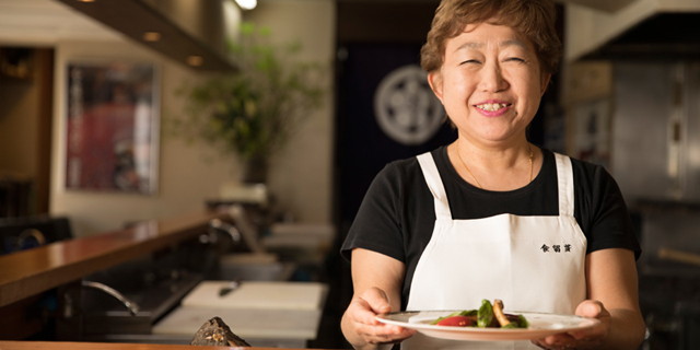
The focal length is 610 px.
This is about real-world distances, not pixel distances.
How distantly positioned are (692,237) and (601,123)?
2.12 meters

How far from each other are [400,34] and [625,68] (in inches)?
94.2

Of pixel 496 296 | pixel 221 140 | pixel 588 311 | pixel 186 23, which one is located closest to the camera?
pixel 588 311

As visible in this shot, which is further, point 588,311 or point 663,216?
point 663,216

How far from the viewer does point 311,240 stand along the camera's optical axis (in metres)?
4.14

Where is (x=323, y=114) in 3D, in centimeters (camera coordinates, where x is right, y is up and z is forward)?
(-27, 61, 615)

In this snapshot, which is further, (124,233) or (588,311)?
(124,233)

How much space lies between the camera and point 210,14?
370 cm

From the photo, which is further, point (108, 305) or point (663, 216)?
point (663, 216)

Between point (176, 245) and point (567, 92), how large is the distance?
14.5ft

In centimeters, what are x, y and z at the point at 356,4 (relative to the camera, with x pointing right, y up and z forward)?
(6, 175, 629)

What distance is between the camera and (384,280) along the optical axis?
1092mm

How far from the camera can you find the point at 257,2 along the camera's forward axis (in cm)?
619

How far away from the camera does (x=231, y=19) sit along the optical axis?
429cm

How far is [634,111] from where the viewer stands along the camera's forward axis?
462 cm

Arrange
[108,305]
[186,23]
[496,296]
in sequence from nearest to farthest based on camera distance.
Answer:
1. [496,296]
2. [108,305]
3. [186,23]

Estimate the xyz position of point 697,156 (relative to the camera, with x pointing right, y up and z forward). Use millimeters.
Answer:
(2521, 131, 4426)

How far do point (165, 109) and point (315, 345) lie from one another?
469 cm

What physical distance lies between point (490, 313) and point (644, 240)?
9.72ft

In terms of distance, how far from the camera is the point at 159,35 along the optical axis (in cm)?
326

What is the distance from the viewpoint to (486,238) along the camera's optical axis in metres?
1.10

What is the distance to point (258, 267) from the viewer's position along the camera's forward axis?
9.76 ft

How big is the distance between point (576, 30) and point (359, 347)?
390cm
